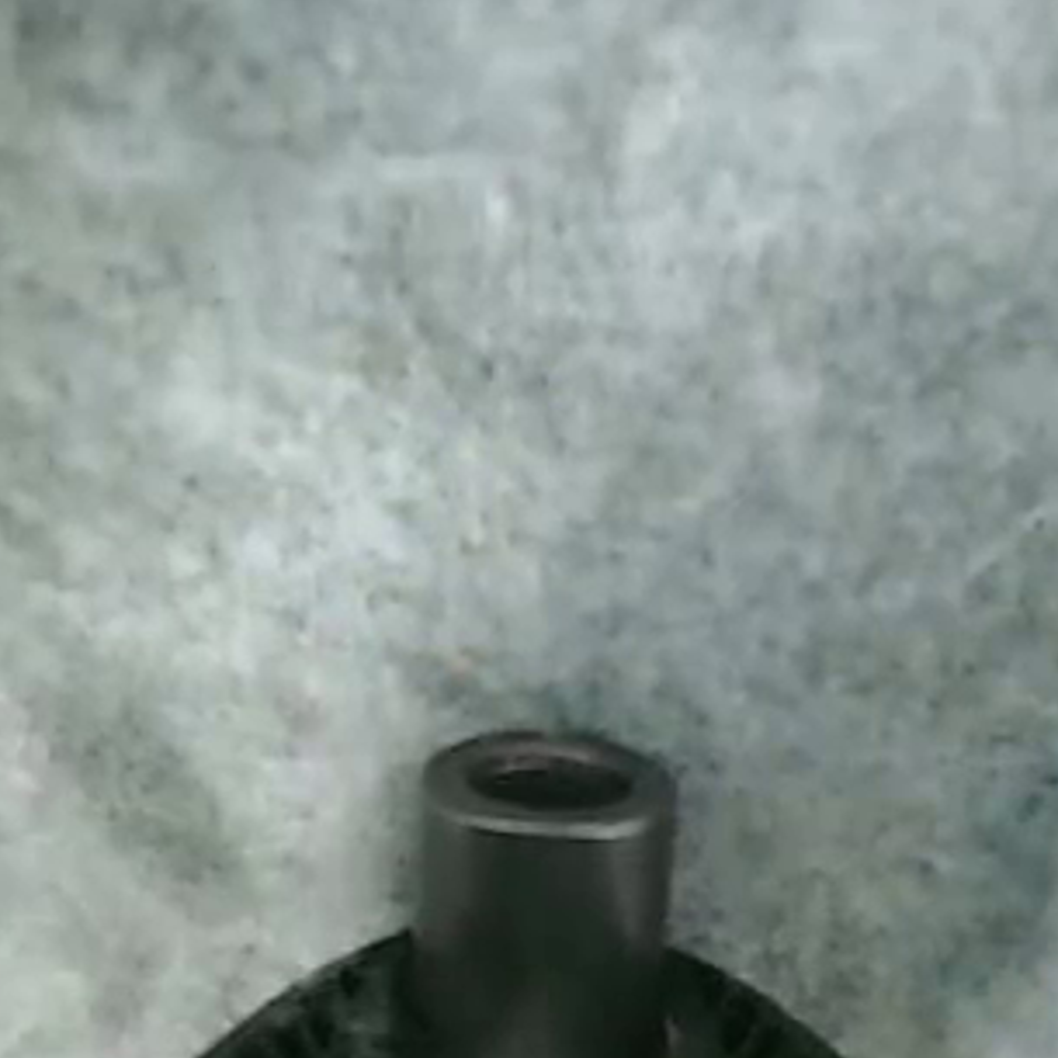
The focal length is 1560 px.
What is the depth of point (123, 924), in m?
0.12
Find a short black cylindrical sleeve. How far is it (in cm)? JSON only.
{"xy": [542, 868], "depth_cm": 10.2}
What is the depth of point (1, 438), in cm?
10.8
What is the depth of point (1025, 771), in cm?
11.6
